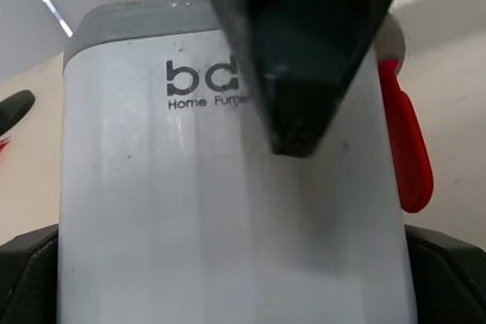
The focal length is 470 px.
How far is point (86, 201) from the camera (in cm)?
8.0
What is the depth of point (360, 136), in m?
0.077
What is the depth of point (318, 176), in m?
0.074
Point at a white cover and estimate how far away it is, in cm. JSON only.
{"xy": [237, 318], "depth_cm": 6.9}
